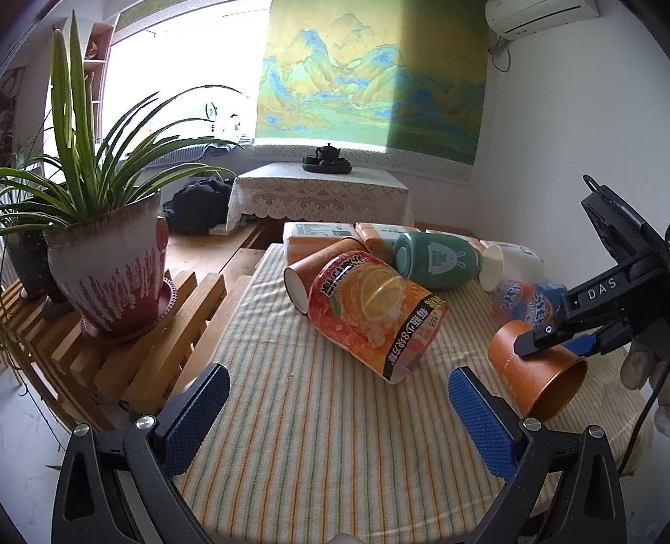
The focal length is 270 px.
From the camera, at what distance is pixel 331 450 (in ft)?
0.50

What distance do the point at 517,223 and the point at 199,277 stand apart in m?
1.58

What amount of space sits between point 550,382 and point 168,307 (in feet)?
1.28

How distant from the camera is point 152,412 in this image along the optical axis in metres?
0.18

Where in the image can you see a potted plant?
(108, 260)

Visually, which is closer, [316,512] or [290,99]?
[316,512]

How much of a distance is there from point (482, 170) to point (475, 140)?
0.22m

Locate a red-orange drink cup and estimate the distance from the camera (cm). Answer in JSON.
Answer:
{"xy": [373, 312], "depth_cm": 18.8}

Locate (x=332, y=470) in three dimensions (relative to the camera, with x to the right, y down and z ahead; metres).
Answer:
(-0.002, 0.129, 0.139)

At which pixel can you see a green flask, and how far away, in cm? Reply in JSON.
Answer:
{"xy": [437, 260], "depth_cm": 31.2}

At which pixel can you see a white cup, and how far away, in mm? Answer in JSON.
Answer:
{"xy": [507, 264], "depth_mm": 327}

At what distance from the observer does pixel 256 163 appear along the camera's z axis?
158.2 cm

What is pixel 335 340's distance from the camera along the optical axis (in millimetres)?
217

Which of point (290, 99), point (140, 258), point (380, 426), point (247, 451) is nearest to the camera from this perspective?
point (247, 451)

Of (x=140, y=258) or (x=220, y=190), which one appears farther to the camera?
(x=220, y=190)

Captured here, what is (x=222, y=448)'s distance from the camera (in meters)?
0.14

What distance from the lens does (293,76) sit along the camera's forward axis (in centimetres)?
132.7

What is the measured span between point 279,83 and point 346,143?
600mm

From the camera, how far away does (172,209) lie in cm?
126.4

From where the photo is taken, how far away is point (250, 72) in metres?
1.31

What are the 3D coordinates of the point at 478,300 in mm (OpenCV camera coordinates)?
(206, 39, 343)
